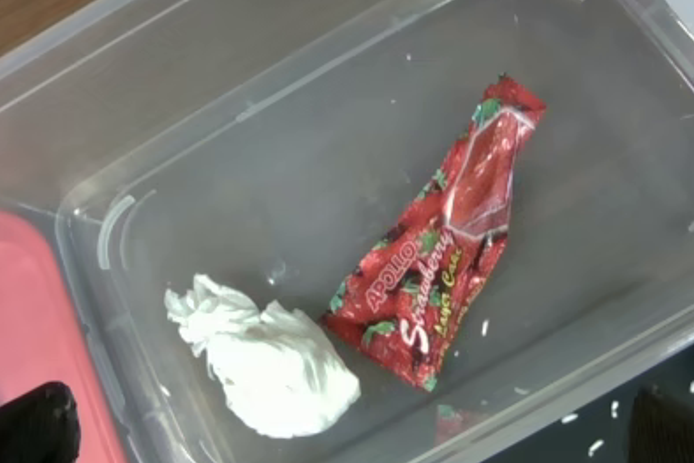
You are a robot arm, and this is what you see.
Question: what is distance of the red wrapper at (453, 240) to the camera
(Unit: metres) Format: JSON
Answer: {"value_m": 0.244}

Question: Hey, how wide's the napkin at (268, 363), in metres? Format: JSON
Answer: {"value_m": 0.042}

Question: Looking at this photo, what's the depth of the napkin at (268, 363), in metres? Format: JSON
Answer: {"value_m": 0.214}

